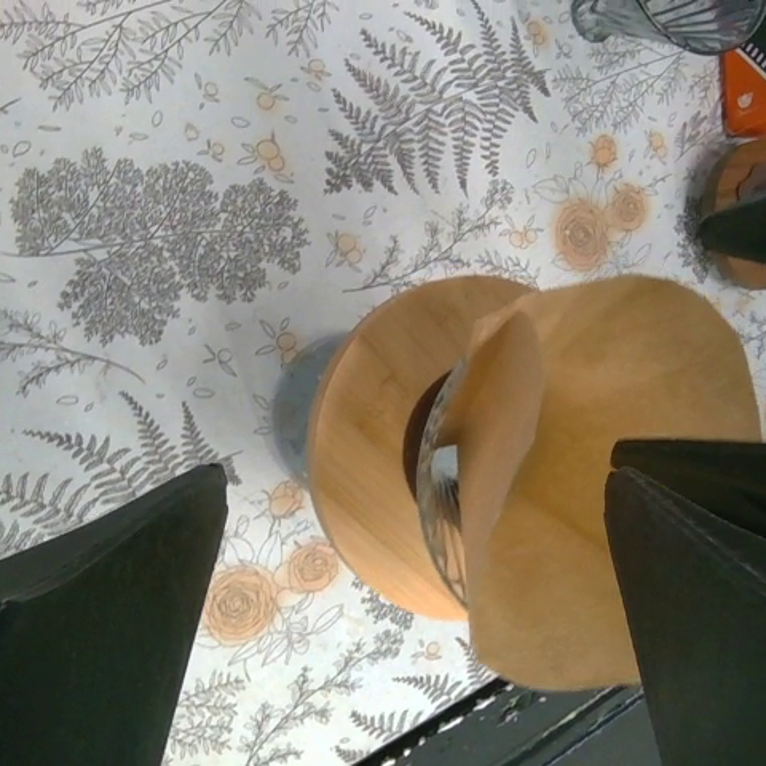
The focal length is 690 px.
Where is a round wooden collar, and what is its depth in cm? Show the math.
Location: (401, 351)
Edge pixels: (373, 587), (434, 282)
Apparent size = sqrt((434 - 373)^2 + (587 - 282)^2) = 311 px
True size ≈ 10.2 cm
Depth = focal length * true size / apparent size = 690 * 10.2 / 311 = 22.6 cm
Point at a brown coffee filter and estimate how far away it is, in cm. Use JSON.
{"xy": [608, 359], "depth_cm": 19.9}
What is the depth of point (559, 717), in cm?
43.4
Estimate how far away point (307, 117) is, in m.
0.349
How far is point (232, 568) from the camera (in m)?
0.344
